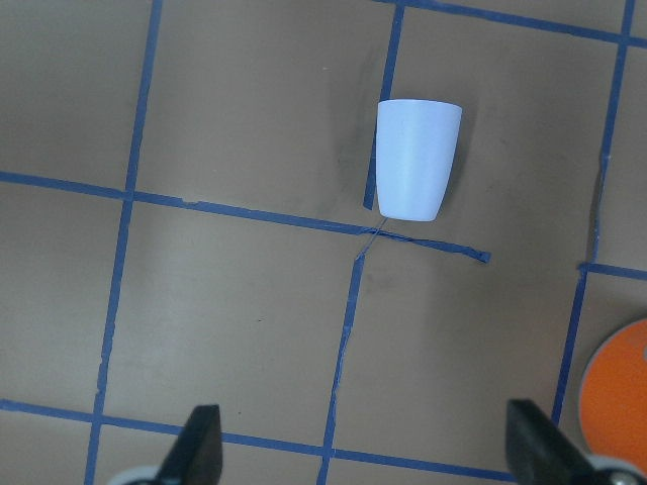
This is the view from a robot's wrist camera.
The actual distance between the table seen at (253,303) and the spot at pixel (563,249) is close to 33 cm.
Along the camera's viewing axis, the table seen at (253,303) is 49 cm out.
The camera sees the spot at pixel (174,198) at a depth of 48 cm.
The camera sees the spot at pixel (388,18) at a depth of 48 cm.
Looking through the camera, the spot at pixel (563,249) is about 49 cm away.
